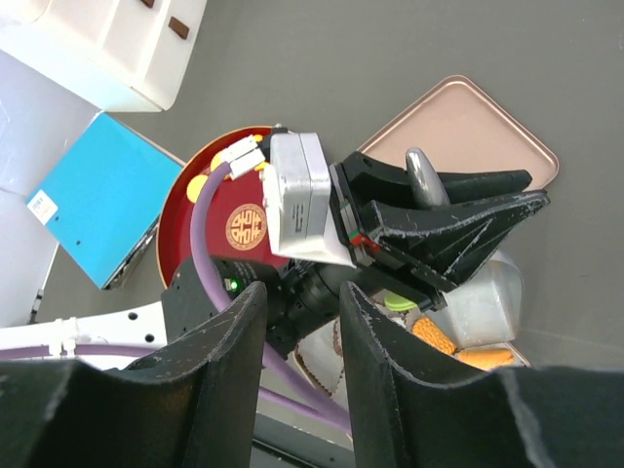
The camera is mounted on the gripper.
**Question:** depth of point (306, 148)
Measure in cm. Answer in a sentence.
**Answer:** In this image, the depth of point (306, 148) is roughly 18.2 centimetres.

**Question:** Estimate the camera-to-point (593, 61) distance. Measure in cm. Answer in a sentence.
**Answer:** Measured from the camera, point (593, 61) is 43.6 centimetres away.

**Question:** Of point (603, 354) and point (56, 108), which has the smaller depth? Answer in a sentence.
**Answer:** Depth-wise, of point (603, 354) and point (56, 108), the nearer is point (603, 354).

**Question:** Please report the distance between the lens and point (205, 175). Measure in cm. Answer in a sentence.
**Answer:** The estimated depth of point (205, 175) from the camera is 60.9 centimetres.

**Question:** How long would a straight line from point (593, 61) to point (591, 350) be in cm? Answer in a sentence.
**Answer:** The distance of point (593, 61) from point (591, 350) is about 32.4 centimetres.

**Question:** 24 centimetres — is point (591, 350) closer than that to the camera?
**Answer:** no

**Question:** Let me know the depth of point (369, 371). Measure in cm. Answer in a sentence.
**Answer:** From where the picture was taken, point (369, 371) is about 8.1 centimetres away.

